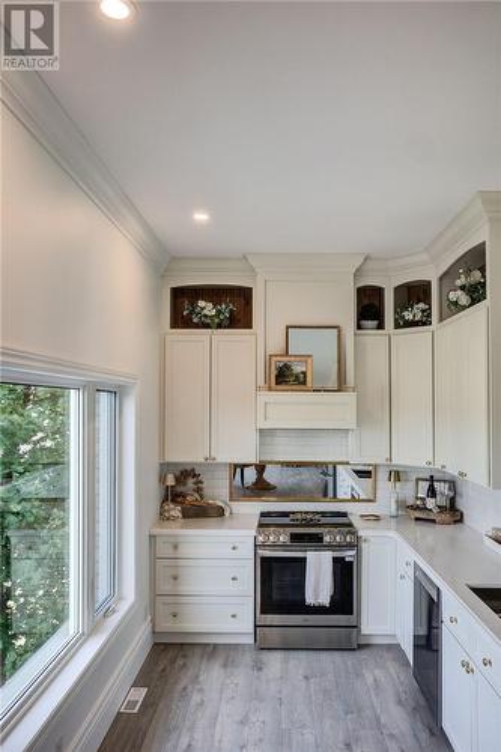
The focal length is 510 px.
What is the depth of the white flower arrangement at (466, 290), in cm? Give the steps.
Endpoints: (461, 269), (461, 311)
Real size ≈ 26.9 cm
Size in pixels = 311 − 269 = 42 px
Depth = focal length × real size / size in pixels = 510 × 26.9 / 42 = 326.6 cm
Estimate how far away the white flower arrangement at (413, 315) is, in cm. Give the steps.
Endpoints: (395, 315), (431, 315)
Real size ≈ 29.3 cm
Size in pixels = 431 − 395 = 36 px
Depth = focal length × real size / size in pixels = 510 × 29.3 / 36 = 415.1 cm
